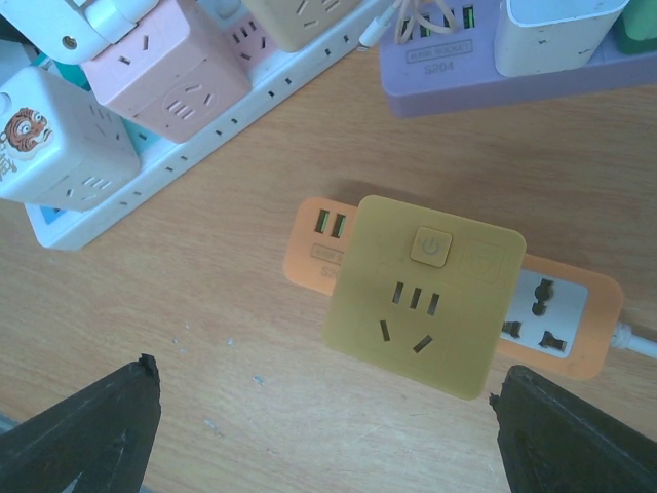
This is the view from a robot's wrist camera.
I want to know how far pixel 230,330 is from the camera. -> 0.259 m
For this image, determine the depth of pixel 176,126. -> 0.228 m
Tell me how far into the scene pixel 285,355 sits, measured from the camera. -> 0.247 m
